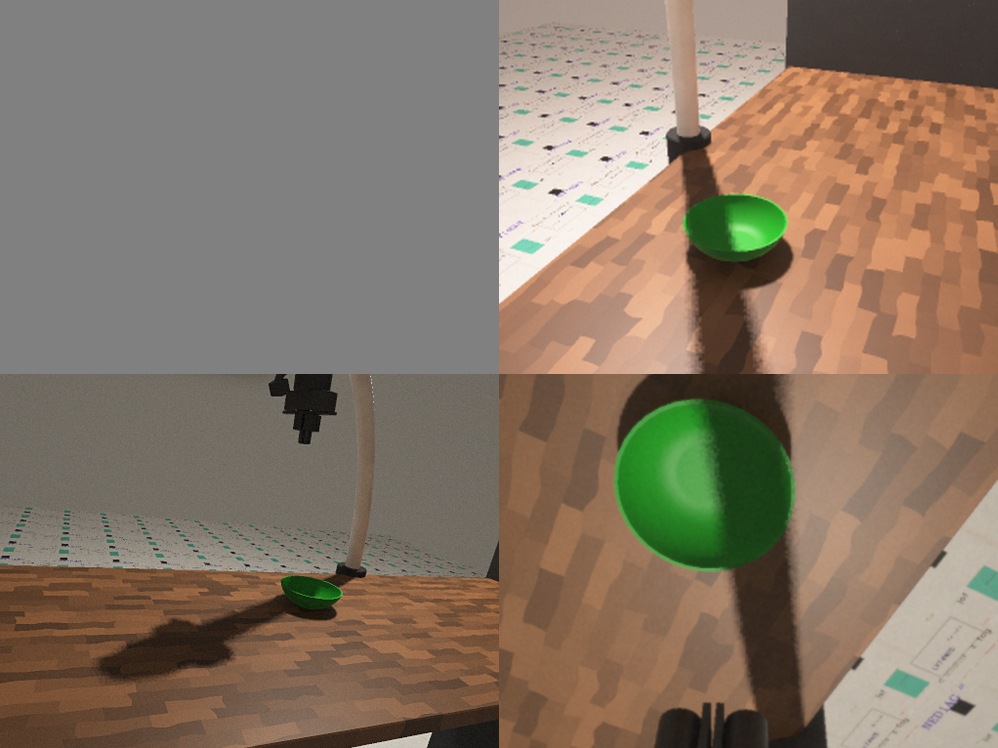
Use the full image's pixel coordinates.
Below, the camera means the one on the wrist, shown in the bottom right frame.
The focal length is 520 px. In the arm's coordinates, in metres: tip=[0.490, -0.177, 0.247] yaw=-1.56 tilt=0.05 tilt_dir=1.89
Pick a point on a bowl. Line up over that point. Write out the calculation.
Bowl: pixel (704, 485)
Going straight down, the gripper lands at: (765, 387)
Gap right in the picture ≈ -0.049 m
Gap up in the picture ≈ -0.079 m
Picture right, in the arm's axes = (cos(yaw), sin(yaw)) = (cos(-1.56), sin(-1.56)) = (0.011, -1.000)
Picture up, in the arm's axes = (-sin(yaw), cos(yaw)) = (1.000, 0.011)
Move = gap right * picture right + gap up * picture up = -0.049 * (0.011, -1.000) + (-0.079) * (1.000, 0.011) = (-0.080, 0.048) m
New position = tip + move = (0.490, -0.177) + (-0.080, 0.048) = (0.410, -0.129) m
Distance to move = sqrt((-0.080)^2 + 0.048^2) = 0.093 m
Lined up before the move (within 0.02 m)? 0.093 >= 0.02, so no
